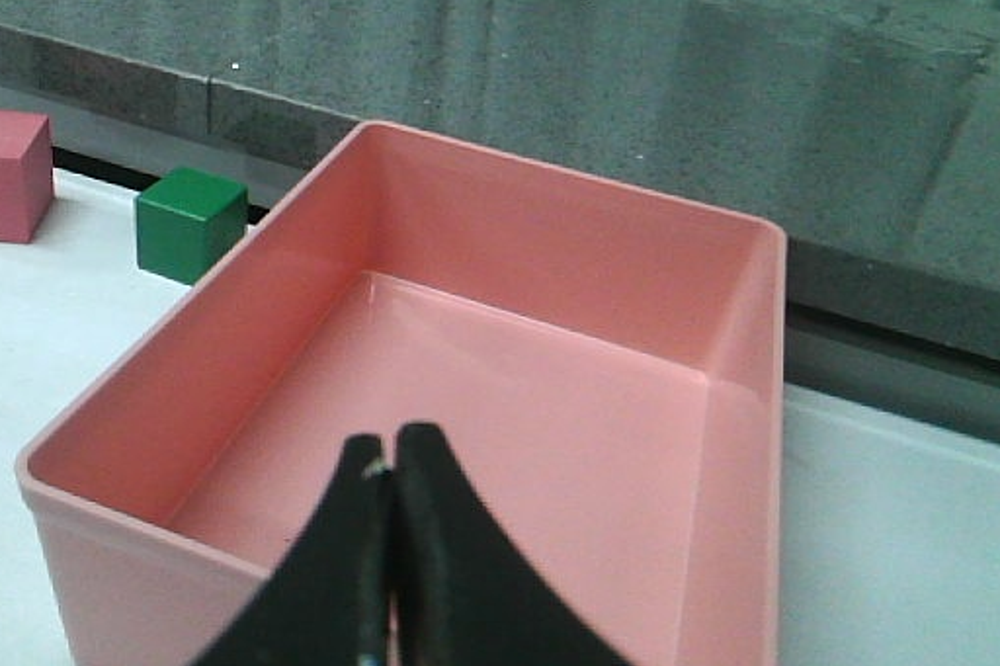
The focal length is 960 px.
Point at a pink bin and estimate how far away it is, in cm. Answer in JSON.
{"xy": [584, 325], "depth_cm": 56.4}
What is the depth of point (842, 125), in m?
0.671
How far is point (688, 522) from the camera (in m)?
0.452
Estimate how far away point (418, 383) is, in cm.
51.2
